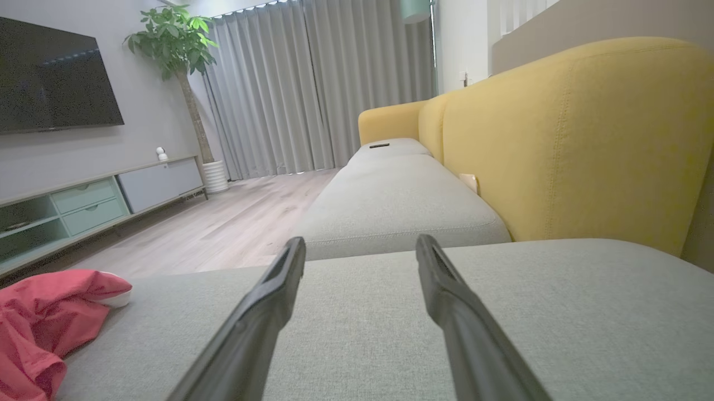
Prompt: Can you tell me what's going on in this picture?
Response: A gripper is positioned over a light grey seat in a living room with a yellow-backed sofa, a red cloth, a wall-mounted TV, a low cabinet, a tall potted plant and closed grey curtains.

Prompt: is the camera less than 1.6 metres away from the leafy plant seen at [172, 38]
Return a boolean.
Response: False

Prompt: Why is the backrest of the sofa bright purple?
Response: The sofa's backrest is actually yellow, not purple.

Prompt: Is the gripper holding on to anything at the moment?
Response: No, it isn't holding anything.

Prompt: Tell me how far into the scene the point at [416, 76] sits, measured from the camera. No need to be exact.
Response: 3.4 metres.

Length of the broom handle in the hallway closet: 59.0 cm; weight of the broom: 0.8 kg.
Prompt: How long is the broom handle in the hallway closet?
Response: The broom handle is 59.0 cm long.

